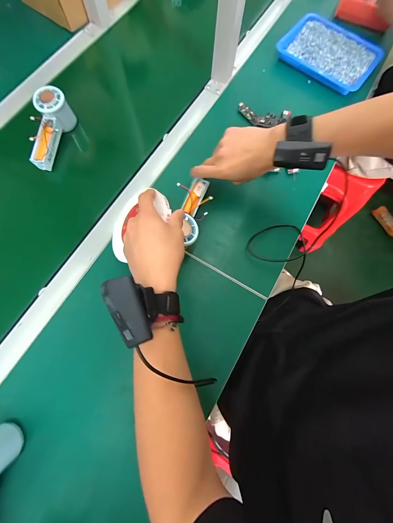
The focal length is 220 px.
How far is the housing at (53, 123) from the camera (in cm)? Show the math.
Opposite edges: (56, 87), (45, 171)
Physical size ≈ 16.6 cm
Size in the image = sqrt((56 - 45)^2 + (171 - 87)^2) = 85 px
Depth = focal length * physical size / size in the image = 220 * 16.6 / 85 = 43.0 cm
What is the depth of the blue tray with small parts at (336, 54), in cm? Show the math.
Opposite edges: (288, 31), (370, 75)
Physical size ≈ 22.8 cm
Size in the image = sqrt((370 - 288)^2 + (75 - 31)^2) = 93 px
Depth = focal length * physical size / size in the image = 220 * 22.8 / 93 = 53.9 cm
